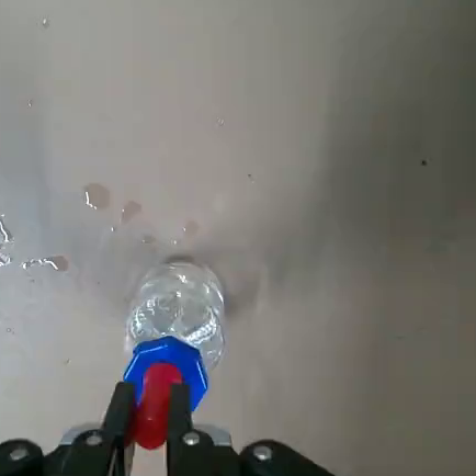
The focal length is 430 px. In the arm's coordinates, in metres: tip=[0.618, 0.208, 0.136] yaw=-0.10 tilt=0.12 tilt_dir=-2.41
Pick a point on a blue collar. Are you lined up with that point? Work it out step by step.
Blue collar: at (189, 361)
Where the gripper would land: (154, 403)
Gap right in the picture ≈ 0.011 m
Gap up in the picture ≈ 0.007 m
Picture right, in the arm's axes = (cos(yaw), sin(yaw)) = (cos(-0.10), sin(-0.10)) = (0.995, -0.100)
Picture up, in the arm's axes = (-sin(yaw), cos(yaw)) = (0.100, 0.995)
Move = gap right * picture right + gap up * picture up = 0.011 * (0.995, -0.100) + 0.007 * (0.100, 0.995) = (0.012, 0.006) m
Goal = tip + move = (0.618, 0.208) + (0.012, 0.006) = (0.630, 0.214) m
Length of the move = sqrt(0.012^2 + 0.006^2) = 0.013 m
Lined up (within 0.02 m)? 0.013 < 0.02, so yes
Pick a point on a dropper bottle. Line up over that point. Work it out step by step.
Dropper bottle: at (174, 306)
Where the gripper would land: (154, 403)
Gap right in the picture ≈ 0.001 m
Gap up in the picture ≈ 0.015 m
Picture right, in the arm's axes = (cos(yaw), sin(yaw)) = (cos(-0.10), sin(-0.10)) = (0.995, -0.100)
Picture up, in the arm's axes = (-sin(yaw), cos(yaw)) = (0.100, 0.995)
Move = gap right * picture right + gap up * picture up = 0.001 * (0.995, -0.100) + 0.015 * (0.100, 0.995) = (0.002, 0.015) m
Goal = tip + move = (0.618, 0.208) + (0.002, 0.015) = (0.620, 0.223) m
Length of the move = sqrt(0.002^2 + 0.015^2) = 0.015 m
Already lined up (within 0.02 m)? 0.015 < 0.02, so yes
